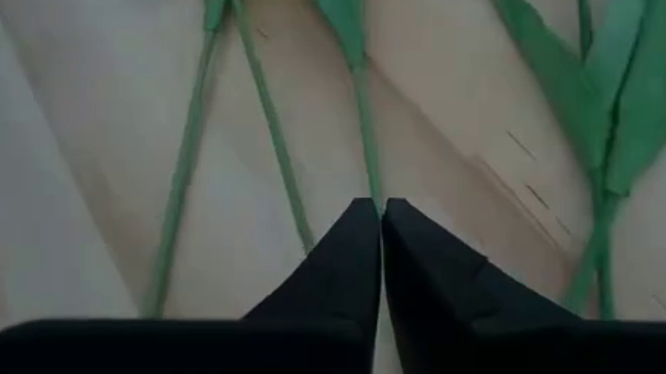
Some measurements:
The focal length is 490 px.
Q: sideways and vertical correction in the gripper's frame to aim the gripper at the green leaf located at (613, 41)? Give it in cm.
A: 10.0 cm right / 2.1 cm up
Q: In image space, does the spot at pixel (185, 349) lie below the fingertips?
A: yes
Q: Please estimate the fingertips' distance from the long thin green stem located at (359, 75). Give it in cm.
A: 11.5 cm
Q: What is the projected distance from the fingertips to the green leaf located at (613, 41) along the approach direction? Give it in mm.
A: 99 mm
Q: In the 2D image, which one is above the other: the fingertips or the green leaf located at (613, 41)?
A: the green leaf located at (613, 41)
